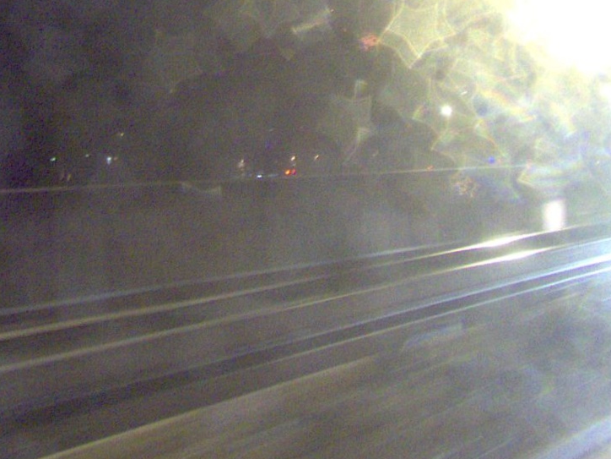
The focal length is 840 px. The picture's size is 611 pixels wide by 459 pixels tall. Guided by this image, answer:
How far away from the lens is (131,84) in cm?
1410

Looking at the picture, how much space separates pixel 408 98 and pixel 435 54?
2551 millimetres

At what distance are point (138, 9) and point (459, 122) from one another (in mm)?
5765

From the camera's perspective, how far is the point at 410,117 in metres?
12.0

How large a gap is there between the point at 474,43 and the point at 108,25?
22.4ft

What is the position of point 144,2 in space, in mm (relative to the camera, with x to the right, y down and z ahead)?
(-2789, -3868, 14497)

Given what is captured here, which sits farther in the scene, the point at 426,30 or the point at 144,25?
the point at 144,25

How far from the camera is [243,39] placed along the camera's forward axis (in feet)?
49.2

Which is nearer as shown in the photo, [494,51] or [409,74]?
[409,74]

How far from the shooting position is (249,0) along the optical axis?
14.6 m

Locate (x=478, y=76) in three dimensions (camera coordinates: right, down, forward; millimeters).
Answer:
(2524, -2235, 13386)

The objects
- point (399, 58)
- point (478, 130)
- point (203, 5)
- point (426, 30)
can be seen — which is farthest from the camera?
point (203, 5)

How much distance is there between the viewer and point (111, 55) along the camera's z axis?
45.6 ft

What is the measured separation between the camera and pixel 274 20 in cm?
1478

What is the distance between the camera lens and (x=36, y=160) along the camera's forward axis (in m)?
16.6

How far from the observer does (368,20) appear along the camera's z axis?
1081cm

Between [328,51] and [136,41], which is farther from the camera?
[136,41]

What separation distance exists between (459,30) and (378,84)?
55.2 inches

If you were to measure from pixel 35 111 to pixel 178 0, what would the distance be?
10.7ft

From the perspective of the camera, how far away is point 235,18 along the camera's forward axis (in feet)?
46.9

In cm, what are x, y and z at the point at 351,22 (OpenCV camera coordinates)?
(55, -237, 1022)

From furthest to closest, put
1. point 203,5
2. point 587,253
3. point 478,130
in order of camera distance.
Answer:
point 203,5 > point 478,130 > point 587,253

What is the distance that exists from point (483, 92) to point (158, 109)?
16.3 feet
